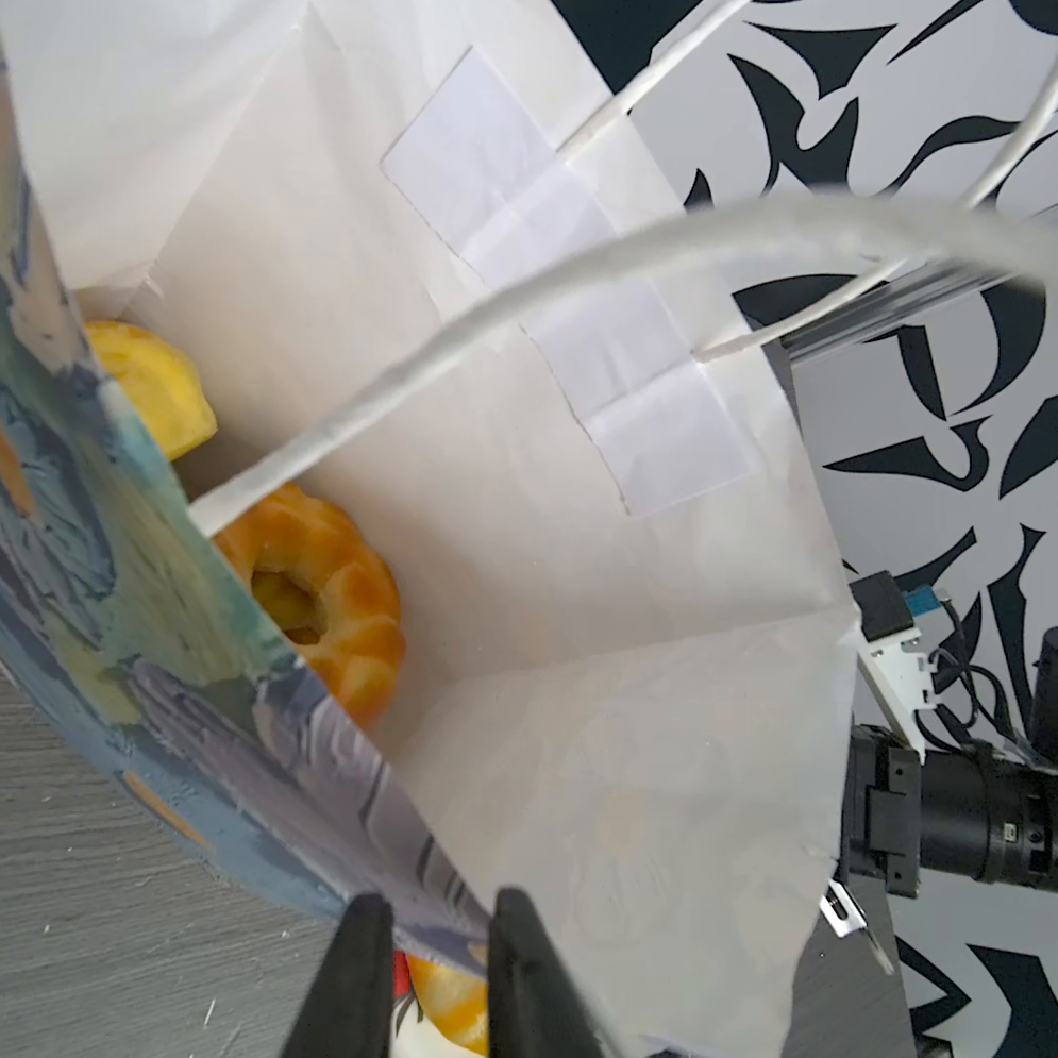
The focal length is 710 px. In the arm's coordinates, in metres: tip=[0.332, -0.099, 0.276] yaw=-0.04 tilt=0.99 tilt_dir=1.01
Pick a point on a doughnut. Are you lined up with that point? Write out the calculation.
Doughnut: pixel (319, 581)
Where the gripper would land if it went straight down: (34, 855)
Offset right in the image ≈ 0.072 m
Offset up in the image ≈ 0.098 m
Image right, in the arm's axes = (cos(yaw), sin(yaw)) = (cos(-0.04), sin(-0.04)) = (0.999, -0.040)
Image up, in the arm's axes = (-sin(yaw), cos(yaw)) = (0.040, 0.999)
Move = offset right × image right + offset up × image up = 0.072 × (0.999, -0.040) + 0.098 × (0.040, 0.999) = (0.076, 0.095) m
New position = tip + move = (0.332, -0.099) + (0.076, 0.095) = (0.408, -0.004) m
Length of the move = √(0.076² + 0.095²) = 0.122 m
Lined up (within 0.02 m)? 0.122 ≥ 0.02, so no
